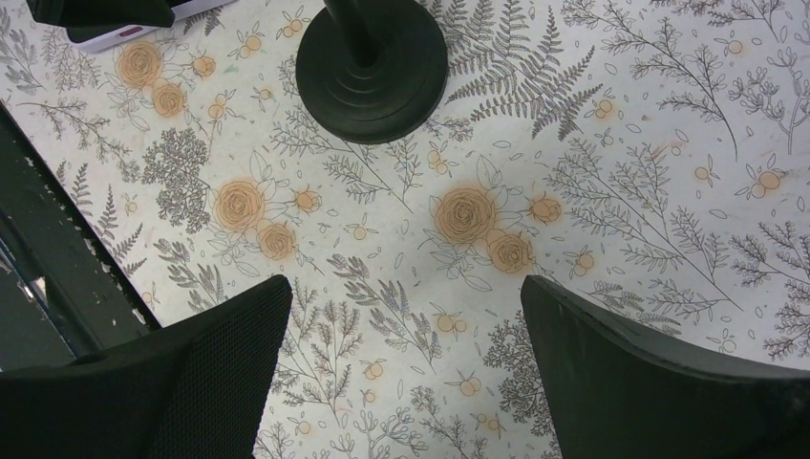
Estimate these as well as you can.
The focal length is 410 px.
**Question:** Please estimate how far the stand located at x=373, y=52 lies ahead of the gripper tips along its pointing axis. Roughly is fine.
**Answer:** Something like 19 cm.

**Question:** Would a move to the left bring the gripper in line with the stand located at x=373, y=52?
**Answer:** Yes.

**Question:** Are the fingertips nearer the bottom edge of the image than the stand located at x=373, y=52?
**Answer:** Yes.

